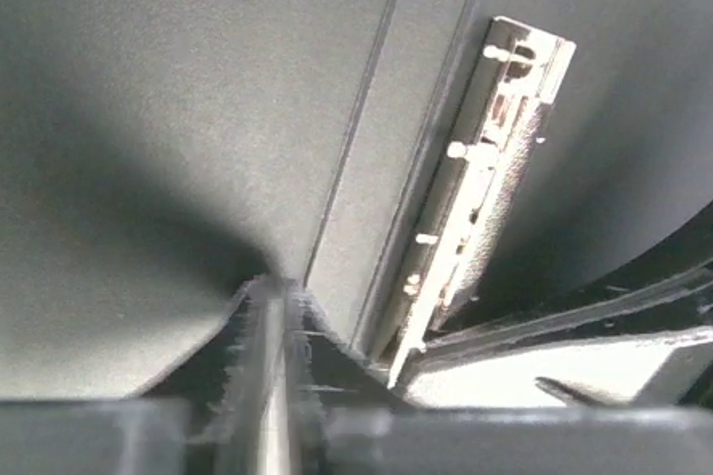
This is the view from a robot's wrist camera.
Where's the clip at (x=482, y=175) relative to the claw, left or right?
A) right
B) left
A
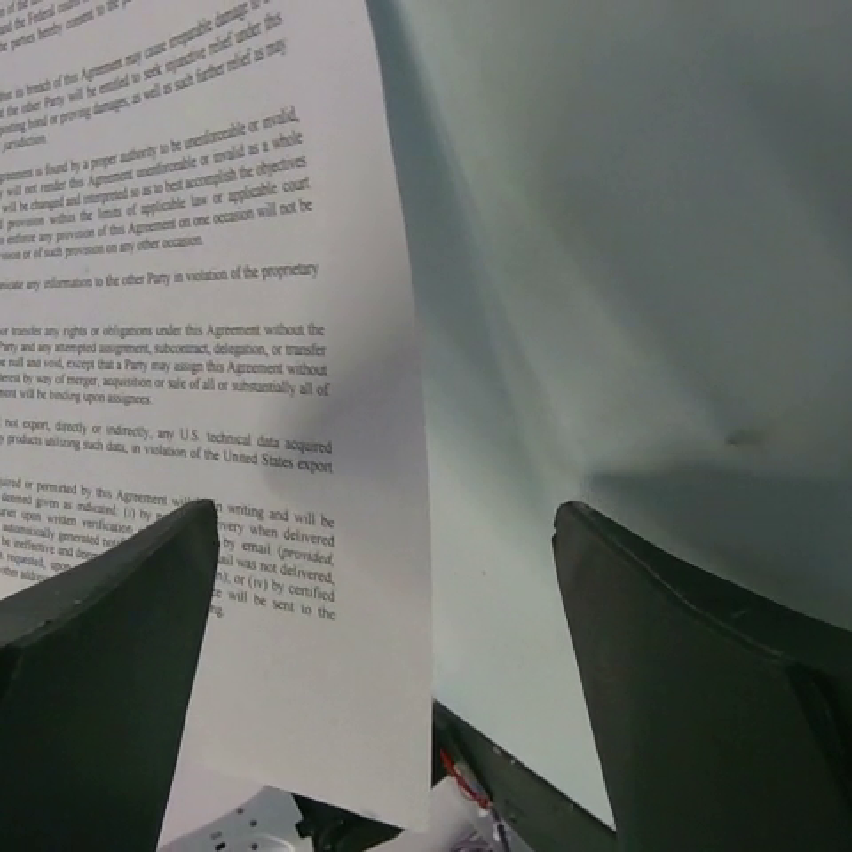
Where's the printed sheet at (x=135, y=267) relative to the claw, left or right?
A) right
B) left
B
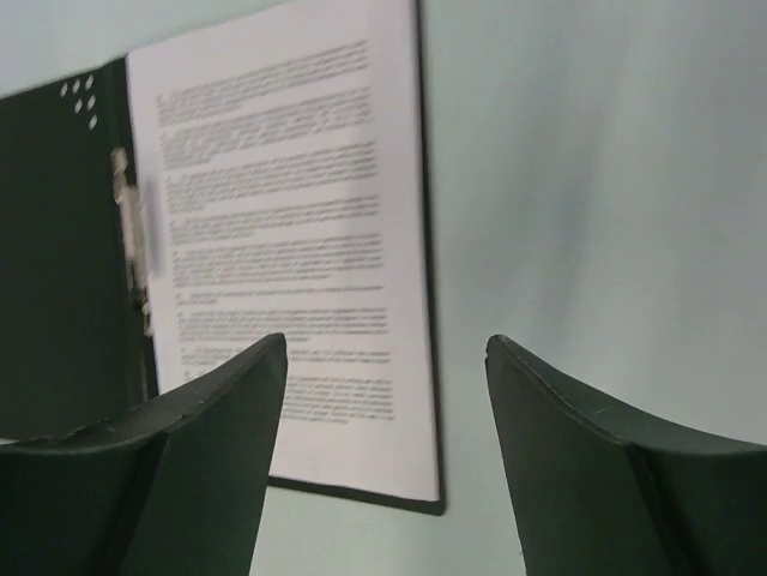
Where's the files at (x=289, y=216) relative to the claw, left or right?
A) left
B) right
A
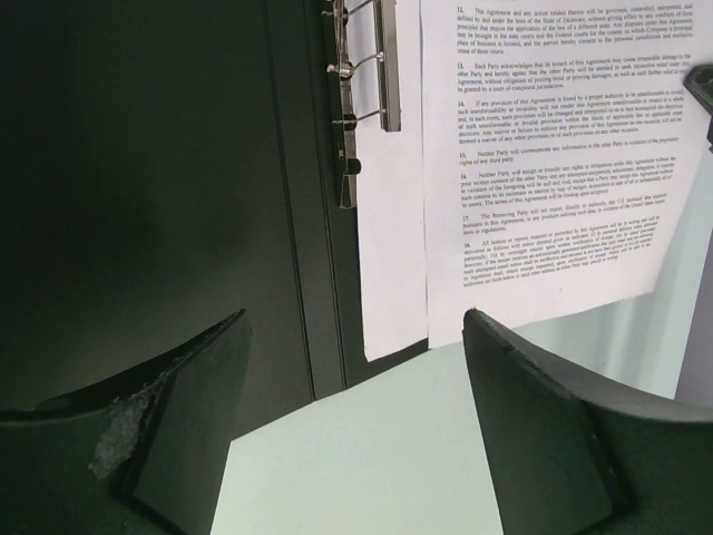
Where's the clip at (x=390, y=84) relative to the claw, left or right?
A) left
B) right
B
